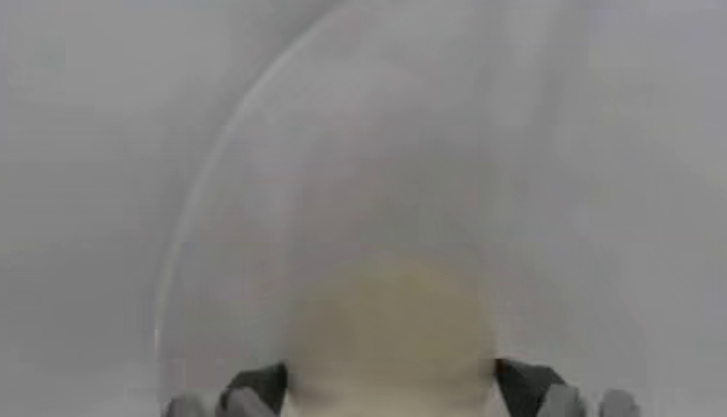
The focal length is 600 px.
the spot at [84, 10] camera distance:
228mm
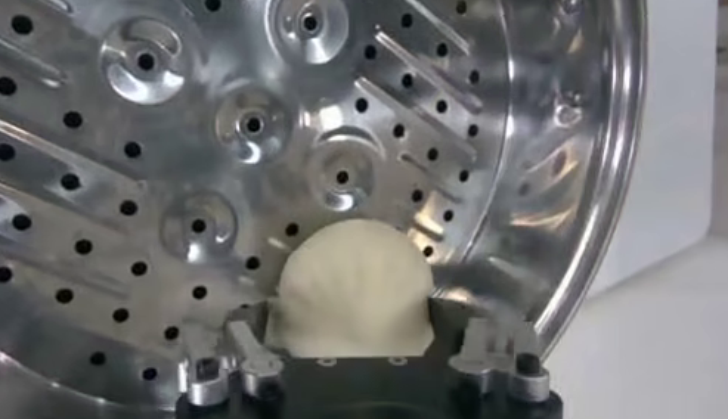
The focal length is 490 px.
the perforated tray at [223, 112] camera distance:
206mm
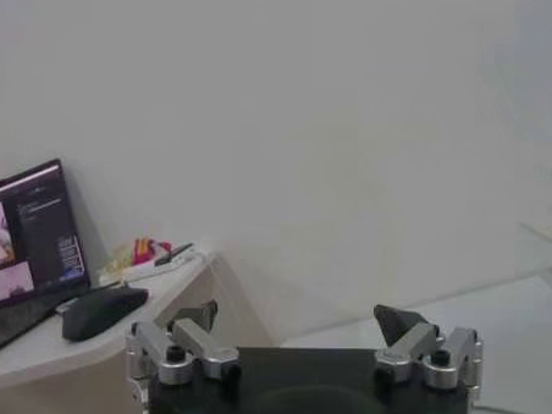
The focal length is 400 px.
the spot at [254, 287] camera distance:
734mm
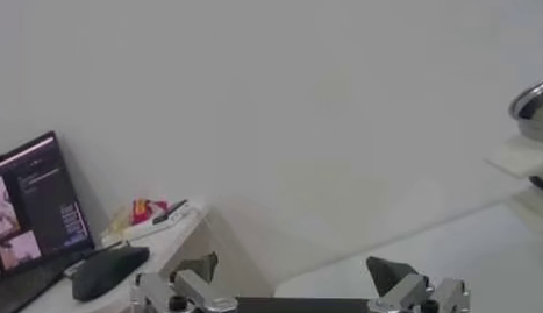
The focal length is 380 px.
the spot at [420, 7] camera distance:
630mm
